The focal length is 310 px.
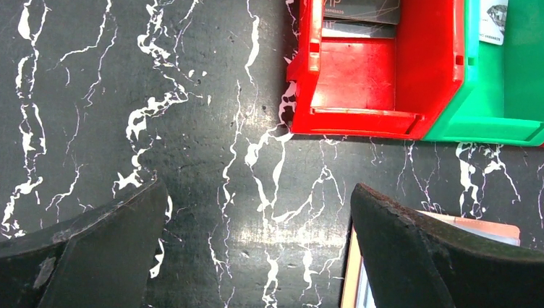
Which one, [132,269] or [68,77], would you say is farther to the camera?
[68,77]

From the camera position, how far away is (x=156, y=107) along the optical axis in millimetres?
275

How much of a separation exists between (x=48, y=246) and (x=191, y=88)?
22.5 centimetres

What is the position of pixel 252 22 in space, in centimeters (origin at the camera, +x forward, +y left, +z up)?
(29.0, 1.8, 12.3)

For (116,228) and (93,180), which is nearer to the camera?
(116,228)

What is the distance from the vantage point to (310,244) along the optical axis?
0.969ft

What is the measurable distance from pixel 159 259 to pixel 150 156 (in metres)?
0.091

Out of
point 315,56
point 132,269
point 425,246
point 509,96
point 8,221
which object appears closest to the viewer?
point 425,246

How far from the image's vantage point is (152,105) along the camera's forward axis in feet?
0.899

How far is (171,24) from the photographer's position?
278 millimetres

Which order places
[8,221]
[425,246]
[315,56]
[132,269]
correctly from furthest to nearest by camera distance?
[8,221] > [315,56] > [132,269] > [425,246]

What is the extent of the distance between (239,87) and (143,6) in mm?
113

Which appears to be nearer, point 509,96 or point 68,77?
point 68,77

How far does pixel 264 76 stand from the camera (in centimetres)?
29.1

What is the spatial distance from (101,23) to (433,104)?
0.957ft

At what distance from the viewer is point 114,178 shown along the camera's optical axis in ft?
0.879

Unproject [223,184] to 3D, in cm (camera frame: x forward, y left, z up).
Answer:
(28.3, 4.4, -2.7)

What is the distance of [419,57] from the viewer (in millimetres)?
274

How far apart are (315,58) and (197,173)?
142 millimetres

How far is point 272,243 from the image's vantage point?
0.949 feet

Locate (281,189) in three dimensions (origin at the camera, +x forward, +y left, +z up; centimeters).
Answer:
(29.2, -0.8, -3.2)

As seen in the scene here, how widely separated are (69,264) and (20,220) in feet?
0.806

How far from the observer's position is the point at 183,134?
0.912 ft
